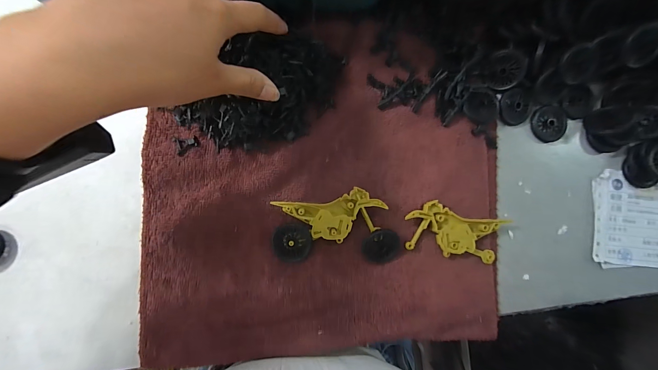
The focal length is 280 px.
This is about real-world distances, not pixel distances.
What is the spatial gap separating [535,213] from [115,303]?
0.43 meters

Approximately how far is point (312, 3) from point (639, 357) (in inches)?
30.19

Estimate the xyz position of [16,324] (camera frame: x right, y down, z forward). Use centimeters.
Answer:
(-29.0, 12.9, 26.3)

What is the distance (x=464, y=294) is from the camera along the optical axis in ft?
0.94

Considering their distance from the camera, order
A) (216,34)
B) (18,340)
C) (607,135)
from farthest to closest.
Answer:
1. (607,135)
2. (18,340)
3. (216,34)

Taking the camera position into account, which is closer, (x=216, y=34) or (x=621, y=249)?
(x=216, y=34)

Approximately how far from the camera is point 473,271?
289 mm

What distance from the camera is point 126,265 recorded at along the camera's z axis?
268 millimetres

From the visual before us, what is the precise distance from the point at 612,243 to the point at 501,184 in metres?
0.14

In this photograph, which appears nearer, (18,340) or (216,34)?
(216,34)

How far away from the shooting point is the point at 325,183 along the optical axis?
0.929 feet

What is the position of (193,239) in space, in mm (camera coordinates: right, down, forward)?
(-129, 52, 271)

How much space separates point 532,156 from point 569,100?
2.96 inches

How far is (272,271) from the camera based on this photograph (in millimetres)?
276

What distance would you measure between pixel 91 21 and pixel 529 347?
74.0cm

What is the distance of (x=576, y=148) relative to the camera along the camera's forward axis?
0.32 meters

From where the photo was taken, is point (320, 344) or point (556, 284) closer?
point (320, 344)

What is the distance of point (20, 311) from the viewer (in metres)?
0.27

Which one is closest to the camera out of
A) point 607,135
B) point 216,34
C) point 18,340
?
point 216,34

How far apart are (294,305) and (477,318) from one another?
18.6cm

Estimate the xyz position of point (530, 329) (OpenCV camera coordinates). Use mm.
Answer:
(385, 277, 543)

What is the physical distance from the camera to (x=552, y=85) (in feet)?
0.95

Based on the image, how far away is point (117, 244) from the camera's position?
0.881 ft
